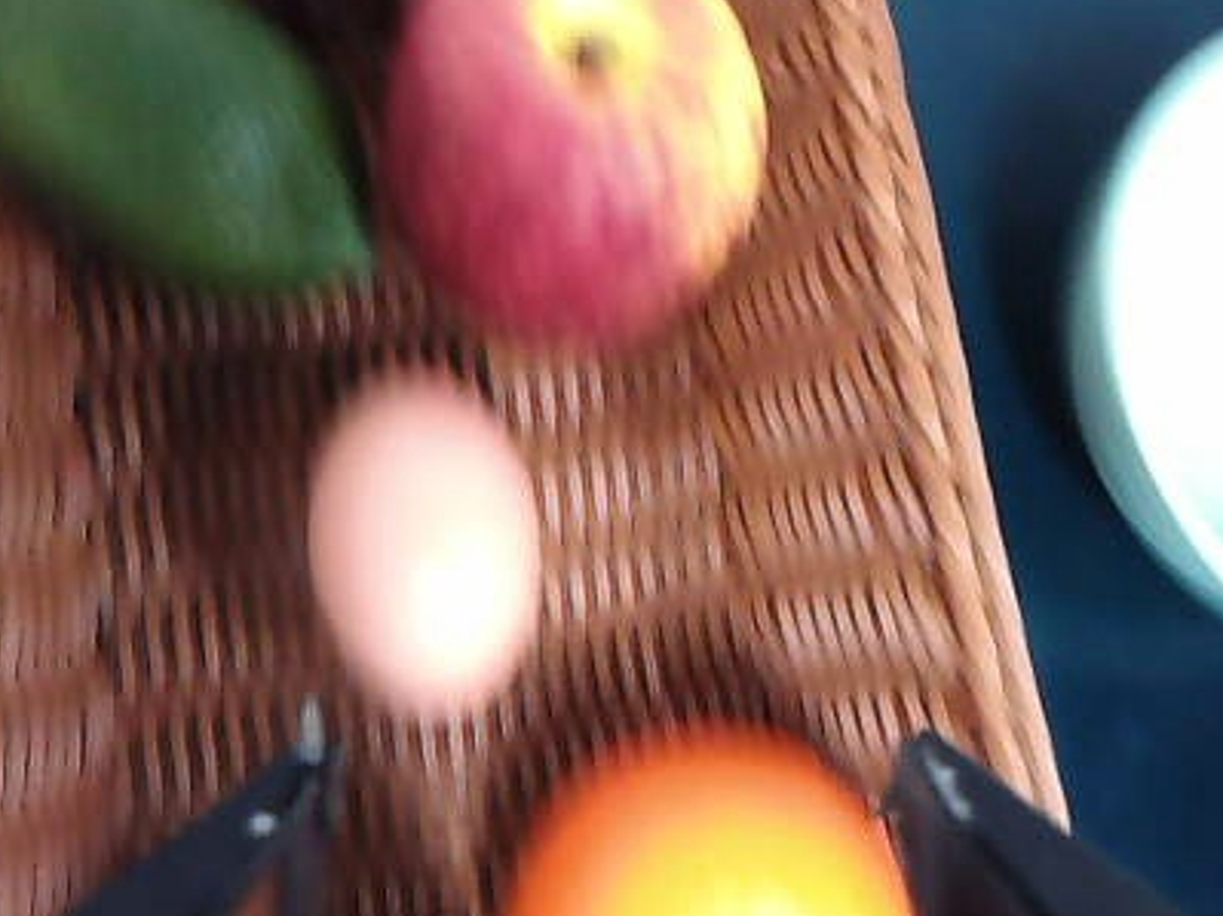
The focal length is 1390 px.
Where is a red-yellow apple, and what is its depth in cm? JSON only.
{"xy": [574, 87], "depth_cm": 23.2}
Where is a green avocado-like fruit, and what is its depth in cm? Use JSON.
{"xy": [96, 62], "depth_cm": 23.0}
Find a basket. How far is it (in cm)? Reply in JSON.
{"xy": [50, 448], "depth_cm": 26.3}
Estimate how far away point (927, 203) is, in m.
0.27
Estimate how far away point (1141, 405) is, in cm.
27.5
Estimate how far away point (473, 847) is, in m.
0.28
